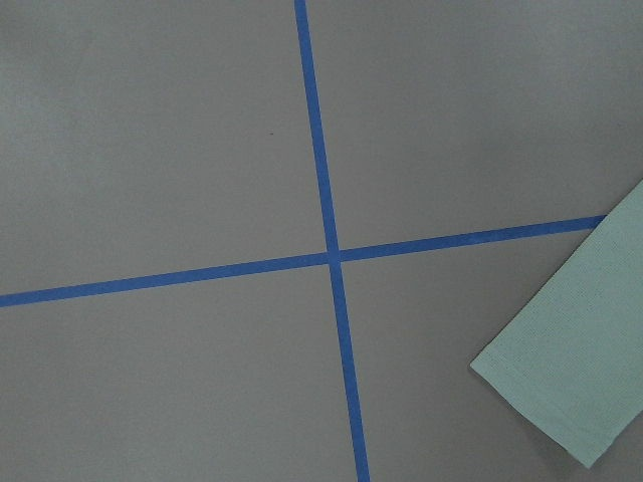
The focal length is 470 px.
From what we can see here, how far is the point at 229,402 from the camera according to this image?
38.8cm

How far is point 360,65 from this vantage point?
408 millimetres

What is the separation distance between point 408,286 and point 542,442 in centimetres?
16.5

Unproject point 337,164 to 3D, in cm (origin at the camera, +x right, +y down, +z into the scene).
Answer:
(1.3, -6.8, 40.2)

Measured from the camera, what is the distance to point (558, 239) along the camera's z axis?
39.1 cm

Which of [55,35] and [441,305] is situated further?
[55,35]

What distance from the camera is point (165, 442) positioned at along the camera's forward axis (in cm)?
38.7

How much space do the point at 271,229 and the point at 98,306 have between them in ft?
0.53

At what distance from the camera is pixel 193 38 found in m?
0.41

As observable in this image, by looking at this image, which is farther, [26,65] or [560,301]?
[26,65]

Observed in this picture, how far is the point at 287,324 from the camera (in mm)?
392

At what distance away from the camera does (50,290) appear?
400 mm

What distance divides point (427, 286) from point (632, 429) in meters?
0.20

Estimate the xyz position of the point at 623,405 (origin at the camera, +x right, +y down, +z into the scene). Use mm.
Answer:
(245, 131, 378)

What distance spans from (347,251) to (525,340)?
0.16m

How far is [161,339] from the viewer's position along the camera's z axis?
15.52 inches
